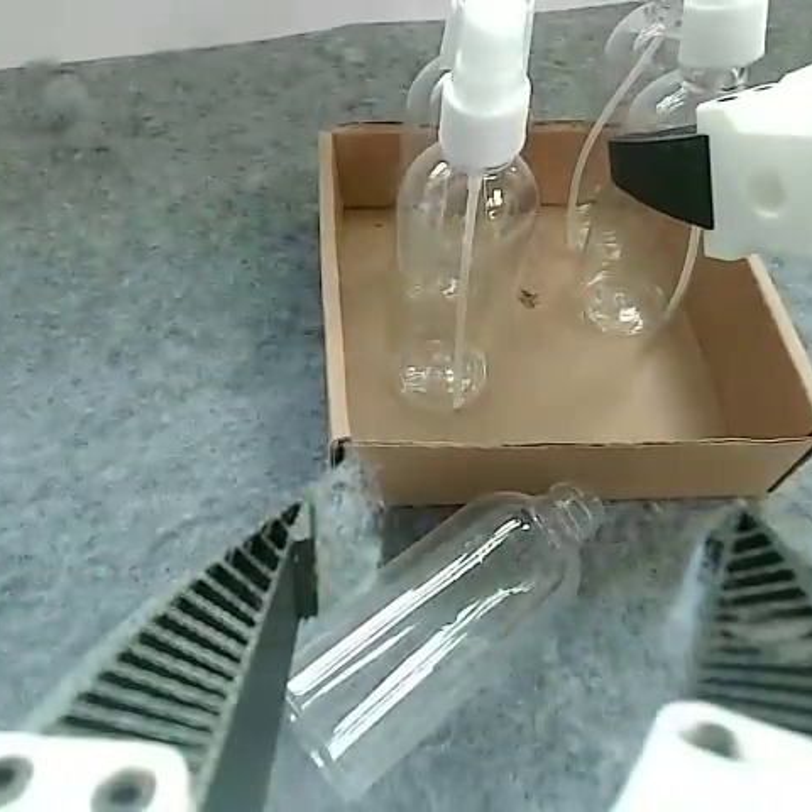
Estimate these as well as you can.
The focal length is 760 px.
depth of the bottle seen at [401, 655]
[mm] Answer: 230 millimetres
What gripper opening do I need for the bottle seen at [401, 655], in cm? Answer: 4.4 centimetres
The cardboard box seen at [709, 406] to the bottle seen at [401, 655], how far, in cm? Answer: 14.9 centimetres
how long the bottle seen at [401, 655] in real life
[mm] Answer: 122 millimetres
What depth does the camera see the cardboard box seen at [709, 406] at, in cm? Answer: 28.4 centimetres
